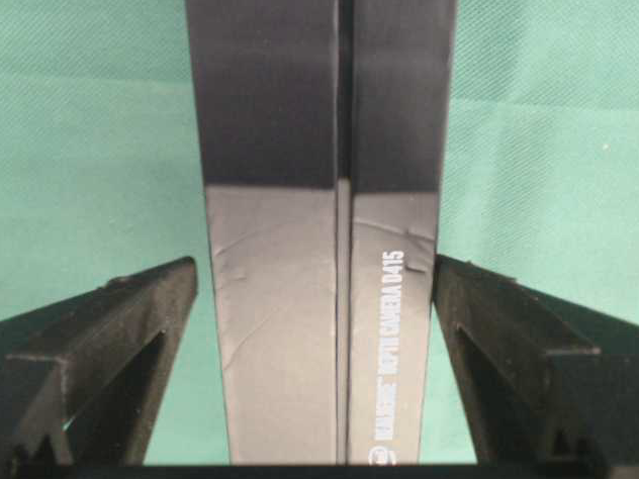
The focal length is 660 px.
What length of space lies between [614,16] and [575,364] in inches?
6.35

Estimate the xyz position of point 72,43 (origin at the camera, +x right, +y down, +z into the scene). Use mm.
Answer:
(-80, -63, 213)

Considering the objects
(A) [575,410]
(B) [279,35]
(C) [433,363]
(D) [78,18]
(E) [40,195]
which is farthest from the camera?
(C) [433,363]

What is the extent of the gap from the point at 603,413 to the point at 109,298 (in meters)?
0.08

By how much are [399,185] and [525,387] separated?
0.168 feet

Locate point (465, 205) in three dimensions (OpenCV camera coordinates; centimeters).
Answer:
(5.3, -1.2, 24.1)

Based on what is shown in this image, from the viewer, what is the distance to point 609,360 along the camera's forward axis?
3.55 inches

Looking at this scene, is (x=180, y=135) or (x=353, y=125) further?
(x=180, y=135)

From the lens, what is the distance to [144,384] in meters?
0.13

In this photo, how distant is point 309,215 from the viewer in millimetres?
142

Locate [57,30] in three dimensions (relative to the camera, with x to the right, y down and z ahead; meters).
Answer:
(-0.084, -0.067, 0.211)

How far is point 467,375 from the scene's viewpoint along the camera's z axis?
0.443ft

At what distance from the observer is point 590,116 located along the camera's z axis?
227 mm

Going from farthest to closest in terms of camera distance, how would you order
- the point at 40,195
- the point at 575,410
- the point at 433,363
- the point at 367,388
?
the point at 433,363 → the point at 40,195 → the point at 367,388 → the point at 575,410

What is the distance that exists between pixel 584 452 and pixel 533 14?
164mm

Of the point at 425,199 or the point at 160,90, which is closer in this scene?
the point at 425,199

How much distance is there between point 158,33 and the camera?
0.21m

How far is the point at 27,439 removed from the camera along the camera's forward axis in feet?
0.27

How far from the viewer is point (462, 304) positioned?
0.447ft

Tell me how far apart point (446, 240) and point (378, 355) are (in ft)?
0.32

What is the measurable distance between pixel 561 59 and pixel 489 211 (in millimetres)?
58

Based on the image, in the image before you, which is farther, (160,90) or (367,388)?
(160,90)

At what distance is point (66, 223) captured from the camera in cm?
24.1
